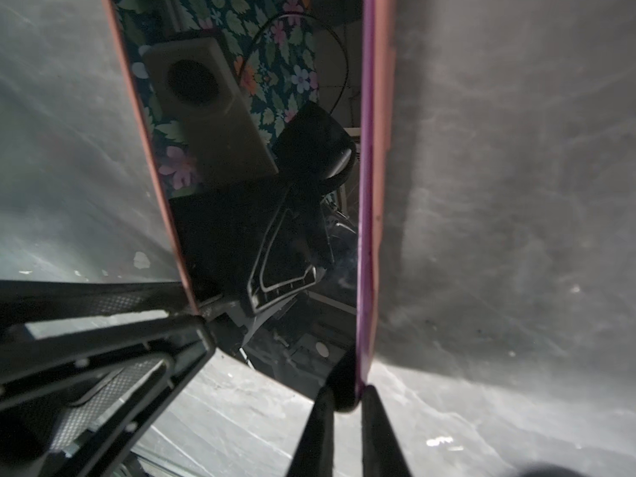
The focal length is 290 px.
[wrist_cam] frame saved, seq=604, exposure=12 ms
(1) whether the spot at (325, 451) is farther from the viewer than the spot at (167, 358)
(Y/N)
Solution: N.
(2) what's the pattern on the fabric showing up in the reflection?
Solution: It's a floral print, with pink, orange and pale flowers and leaves on a dark teal background.
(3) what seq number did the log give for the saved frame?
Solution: The log gives seq 604.
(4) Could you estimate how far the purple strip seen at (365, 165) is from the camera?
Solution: Roughly 72 mm.
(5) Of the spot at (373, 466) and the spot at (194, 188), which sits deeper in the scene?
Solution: The spot at (194, 188).
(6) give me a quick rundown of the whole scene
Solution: A glossy black panel with a pinkish-orange rim and a purple edge is in the middle of the view, over a grey marbled surface. Black gripper parts come in from the lower left and the bottom, close to the panel's lower end. The panel is shiny enough to mirror patterned fabric and some equipment.
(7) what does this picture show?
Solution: A wrist-camera view of black gripper parts at the end of a shiny, dark, phone-like panel above a grey marbled surface.
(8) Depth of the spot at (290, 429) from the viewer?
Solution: Roughly 74 mm.
